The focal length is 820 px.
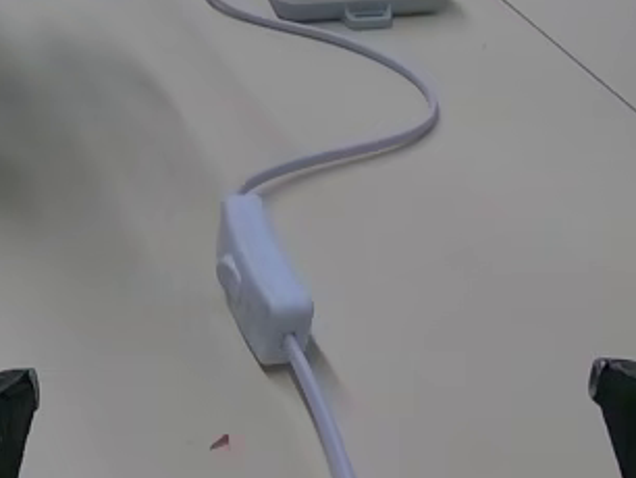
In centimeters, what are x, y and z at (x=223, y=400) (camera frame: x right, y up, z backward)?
(-2.7, -4.6, -23.0)

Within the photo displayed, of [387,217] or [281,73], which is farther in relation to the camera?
[281,73]

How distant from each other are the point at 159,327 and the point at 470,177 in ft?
0.46

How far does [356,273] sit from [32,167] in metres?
0.13

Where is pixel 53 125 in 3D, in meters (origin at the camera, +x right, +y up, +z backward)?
(-0.105, 0.045, -0.321)

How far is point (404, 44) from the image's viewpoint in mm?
396

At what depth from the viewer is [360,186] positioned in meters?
0.31

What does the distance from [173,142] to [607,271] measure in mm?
165

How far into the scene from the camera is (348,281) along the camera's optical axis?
0.891ft

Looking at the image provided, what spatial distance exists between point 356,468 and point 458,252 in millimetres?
98

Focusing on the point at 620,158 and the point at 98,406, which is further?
the point at 620,158

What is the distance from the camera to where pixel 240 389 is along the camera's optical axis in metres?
0.23

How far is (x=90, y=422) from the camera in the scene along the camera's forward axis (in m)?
0.22

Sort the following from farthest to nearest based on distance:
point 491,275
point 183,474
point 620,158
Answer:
point 620,158
point 491,275
point 183,474

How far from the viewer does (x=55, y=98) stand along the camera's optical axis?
0.34 meters

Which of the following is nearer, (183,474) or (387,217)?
(183,474)

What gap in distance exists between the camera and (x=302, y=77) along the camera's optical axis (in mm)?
365

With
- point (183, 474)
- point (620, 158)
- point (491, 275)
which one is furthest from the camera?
point (620, 158)

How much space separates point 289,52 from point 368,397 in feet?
0.64

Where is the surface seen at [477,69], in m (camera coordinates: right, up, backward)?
(0.070, 0.075, -0.384)

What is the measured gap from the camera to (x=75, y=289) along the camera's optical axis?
25.6cm

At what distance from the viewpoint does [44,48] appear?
0.36m

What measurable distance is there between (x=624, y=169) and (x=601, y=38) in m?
0.11
